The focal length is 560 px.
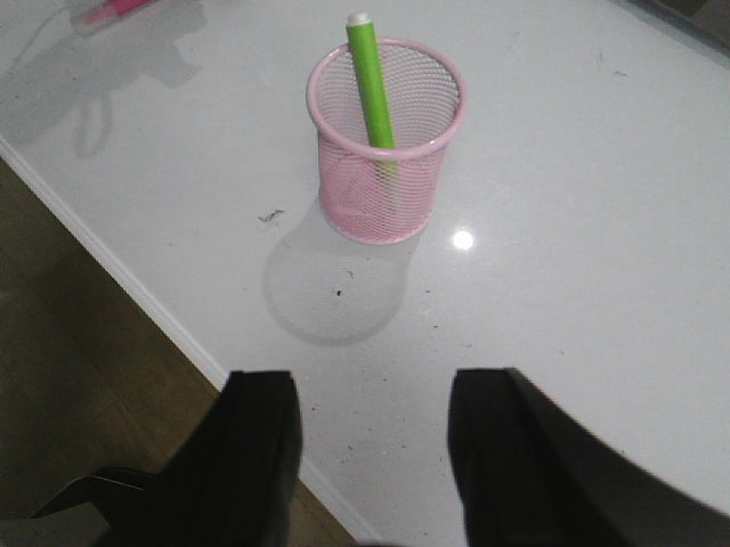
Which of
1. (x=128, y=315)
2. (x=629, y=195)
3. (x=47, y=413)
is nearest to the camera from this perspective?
(x=629, y=195)

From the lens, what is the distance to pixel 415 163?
0.303 metres

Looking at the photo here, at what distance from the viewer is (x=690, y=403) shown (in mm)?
331

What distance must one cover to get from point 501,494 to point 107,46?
0.487 metres

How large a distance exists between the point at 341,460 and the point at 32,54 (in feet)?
1.309

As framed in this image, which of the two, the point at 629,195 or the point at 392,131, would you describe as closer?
the point at 392,131

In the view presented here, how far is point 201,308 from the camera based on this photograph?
0.352 m

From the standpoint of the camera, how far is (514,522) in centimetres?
7.5

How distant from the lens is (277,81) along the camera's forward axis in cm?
44.7

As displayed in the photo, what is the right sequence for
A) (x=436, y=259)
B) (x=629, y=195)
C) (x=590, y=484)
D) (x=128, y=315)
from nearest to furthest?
(x=590, y=484) → (x=436, y=259) → (x=629, y=195) → (x=128, y=315)

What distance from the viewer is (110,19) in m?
0.474

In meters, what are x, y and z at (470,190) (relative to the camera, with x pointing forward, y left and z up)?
(0.401, -0.078, 0.050)

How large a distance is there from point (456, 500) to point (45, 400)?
1.039 meters

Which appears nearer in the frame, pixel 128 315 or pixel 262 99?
pixel 262 99

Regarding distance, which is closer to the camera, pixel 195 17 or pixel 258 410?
pixel 258 410

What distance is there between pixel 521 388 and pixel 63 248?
133.8cm

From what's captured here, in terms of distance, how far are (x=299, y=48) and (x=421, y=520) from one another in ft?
1.194

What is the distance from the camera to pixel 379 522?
11.66 inches

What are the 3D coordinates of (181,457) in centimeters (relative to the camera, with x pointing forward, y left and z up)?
(8.8, 2.8, -3.1)

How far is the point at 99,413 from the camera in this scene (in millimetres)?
1082

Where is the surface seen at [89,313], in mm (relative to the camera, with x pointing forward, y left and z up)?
(1179, 566, -112)

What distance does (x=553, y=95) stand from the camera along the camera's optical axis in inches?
17.64

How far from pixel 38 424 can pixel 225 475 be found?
3.879 ft
